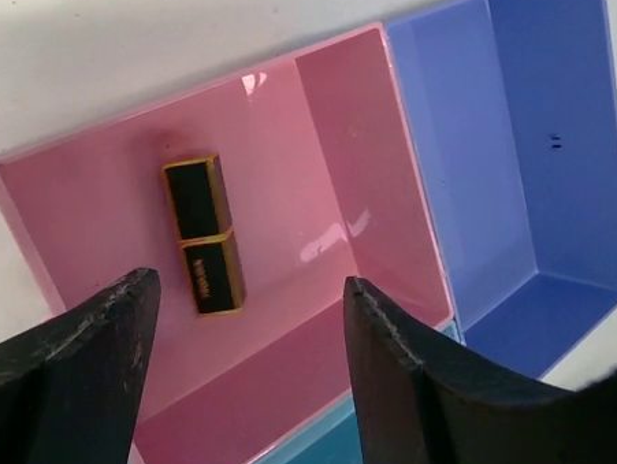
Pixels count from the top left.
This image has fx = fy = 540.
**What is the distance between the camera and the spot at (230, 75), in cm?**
About 23.2 centimetres.

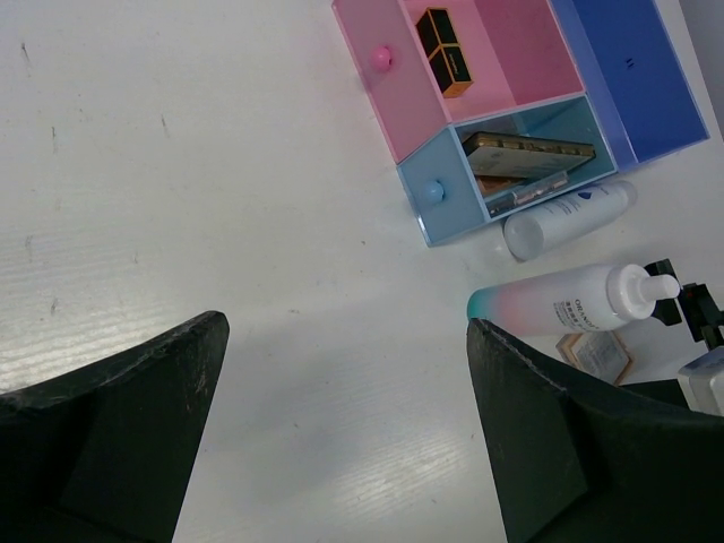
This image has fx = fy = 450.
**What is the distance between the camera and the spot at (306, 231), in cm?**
About 32.8 centimetres.

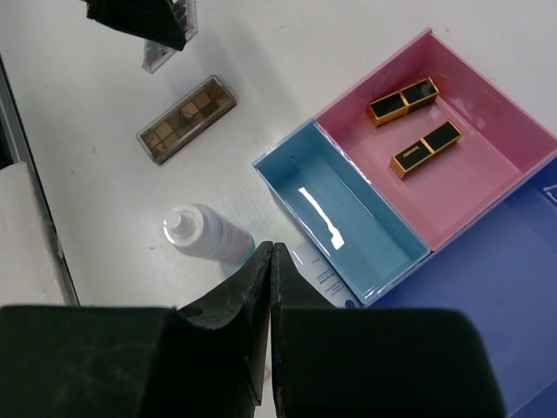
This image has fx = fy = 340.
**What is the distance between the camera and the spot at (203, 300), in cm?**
About 8.6 centimetres.

